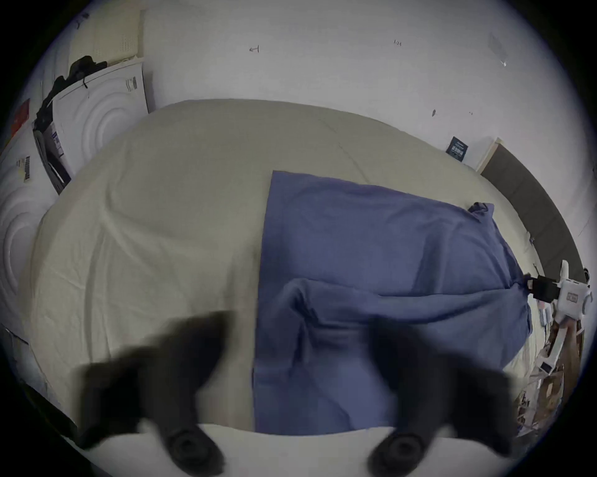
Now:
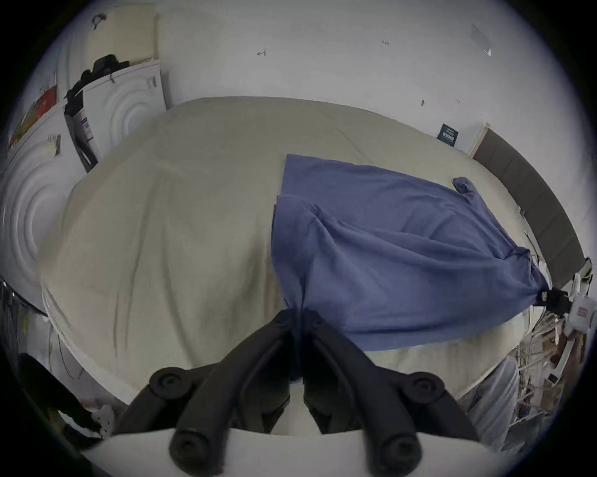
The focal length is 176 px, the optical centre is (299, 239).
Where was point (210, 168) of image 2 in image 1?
[151, 234]
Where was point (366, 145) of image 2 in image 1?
[380, 177]
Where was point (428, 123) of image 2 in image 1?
[437, 135]
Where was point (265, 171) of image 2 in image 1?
[224, 248]
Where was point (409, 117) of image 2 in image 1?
[418, 128]
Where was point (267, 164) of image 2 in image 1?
[230, 230]
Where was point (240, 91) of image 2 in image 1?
[228, 93]
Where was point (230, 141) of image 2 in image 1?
[188, 176]
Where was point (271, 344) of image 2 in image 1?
on the gripper
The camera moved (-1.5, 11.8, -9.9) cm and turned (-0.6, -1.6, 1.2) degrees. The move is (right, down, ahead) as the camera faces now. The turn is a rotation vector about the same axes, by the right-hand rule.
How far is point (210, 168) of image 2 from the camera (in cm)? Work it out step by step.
In image 1: (151, 234)
Lens distortion: too large to triangulate
Depth by eye ≈ 26.0 cm
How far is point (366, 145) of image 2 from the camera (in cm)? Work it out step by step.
In image 1: (380, 177)
Lens distortion: too large to triangulate
Depth by eye ≈ 38.5 cm
